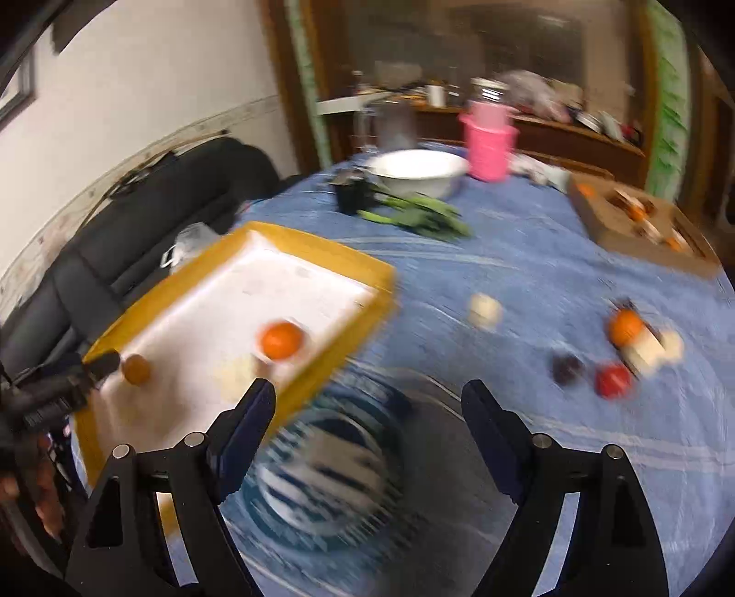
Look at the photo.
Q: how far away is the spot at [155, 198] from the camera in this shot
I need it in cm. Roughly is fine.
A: Somewhere near 76 centimeters.
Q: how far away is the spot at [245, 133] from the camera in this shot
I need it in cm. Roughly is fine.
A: Somewhere near 116 centimeters.
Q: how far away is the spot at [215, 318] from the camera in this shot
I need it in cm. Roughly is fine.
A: Somewhere near 27 centimeters.
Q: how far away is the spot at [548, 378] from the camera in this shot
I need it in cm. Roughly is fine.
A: Somewhere near 17 centimeters.
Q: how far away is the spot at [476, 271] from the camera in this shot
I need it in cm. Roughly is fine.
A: Somewhere near 26 centimeters.
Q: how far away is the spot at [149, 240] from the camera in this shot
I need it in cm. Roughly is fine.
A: Somewhere near 76 centimeters.
